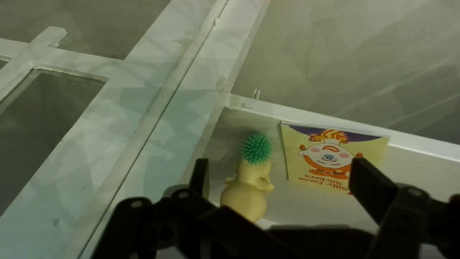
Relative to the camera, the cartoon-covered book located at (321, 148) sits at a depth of 30.2 cm.
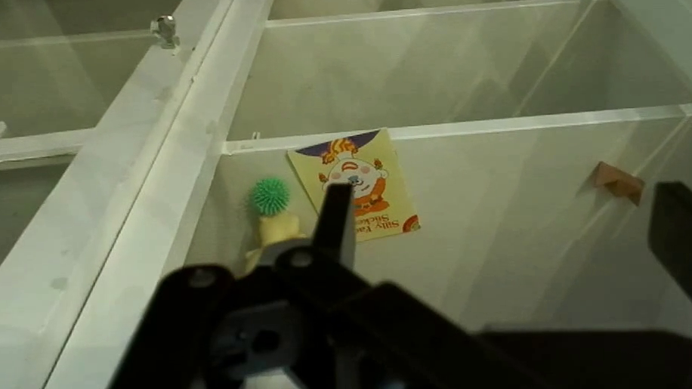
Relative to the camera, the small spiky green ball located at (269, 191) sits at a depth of 57.2 cm.
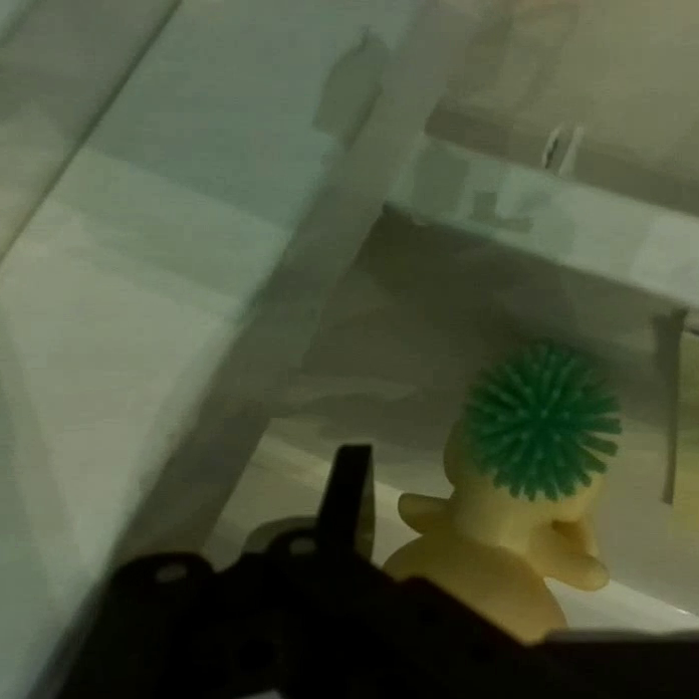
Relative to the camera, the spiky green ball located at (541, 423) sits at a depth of 18.2 cm.
